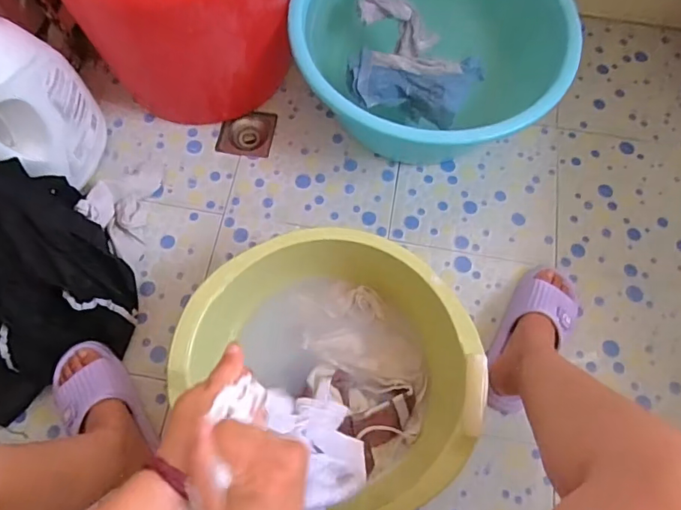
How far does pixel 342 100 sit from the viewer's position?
2.466ft

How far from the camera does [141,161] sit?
2.962 ft

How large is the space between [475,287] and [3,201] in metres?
0.744

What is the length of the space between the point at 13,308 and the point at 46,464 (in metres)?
0.317

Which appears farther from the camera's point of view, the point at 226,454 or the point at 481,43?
the point at 481,43

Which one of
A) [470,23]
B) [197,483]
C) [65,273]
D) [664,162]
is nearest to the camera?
[197,483]

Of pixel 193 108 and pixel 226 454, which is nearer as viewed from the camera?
pixel 226 454

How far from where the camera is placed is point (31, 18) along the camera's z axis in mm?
830

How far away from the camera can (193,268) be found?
0.837m

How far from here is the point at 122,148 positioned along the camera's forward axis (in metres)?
0.914

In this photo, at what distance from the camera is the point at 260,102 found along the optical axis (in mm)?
957

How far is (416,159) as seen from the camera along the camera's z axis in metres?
0.897

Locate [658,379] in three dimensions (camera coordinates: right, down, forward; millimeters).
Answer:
(513, 200, 789)

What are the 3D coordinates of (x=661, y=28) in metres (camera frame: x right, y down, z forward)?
(0.664, -0.470, 1.011)

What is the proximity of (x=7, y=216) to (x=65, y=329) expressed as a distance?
186 millimetres

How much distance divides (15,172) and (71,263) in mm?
156

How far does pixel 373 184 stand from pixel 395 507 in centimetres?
53.6

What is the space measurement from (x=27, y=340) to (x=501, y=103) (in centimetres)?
85.3

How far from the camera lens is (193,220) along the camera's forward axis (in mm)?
869

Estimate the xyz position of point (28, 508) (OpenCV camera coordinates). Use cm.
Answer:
(-26.8, 21.8, 41.9)

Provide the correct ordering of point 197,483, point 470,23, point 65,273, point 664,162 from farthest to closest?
point 664,162
point 470,23
point 65,273
point 197,483

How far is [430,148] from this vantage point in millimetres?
882

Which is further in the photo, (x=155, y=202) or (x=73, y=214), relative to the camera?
(x=155, y=202)
